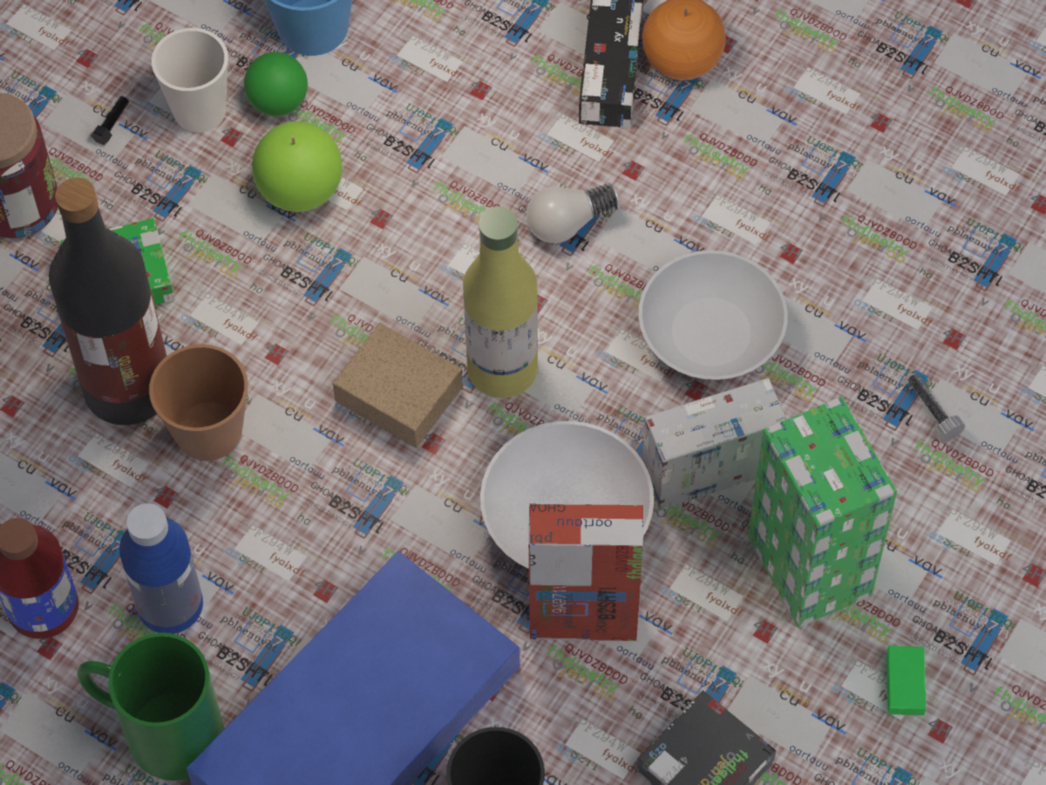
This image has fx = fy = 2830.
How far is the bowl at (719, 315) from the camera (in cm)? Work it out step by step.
Physical size: about 12.5 cm
Edges: (639, 315), (787, 315)
Apparent size = 787 - 639 = 148 px
Depth = focal length * physical size / apparent size = 2830 * 12.5 / 148 = 239.0 cm
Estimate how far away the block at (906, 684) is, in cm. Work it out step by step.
Physical size: about 5.6 cm
Edges: (906, 646), (906, 714)
Apparent size = 714 - 646 = 68 px
Depth = focal length * physical size / apparent size = 2830 * 5.6 / 68 = 233.1 cm
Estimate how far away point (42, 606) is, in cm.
223.6
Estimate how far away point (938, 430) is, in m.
2.352
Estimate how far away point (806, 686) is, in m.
2.262
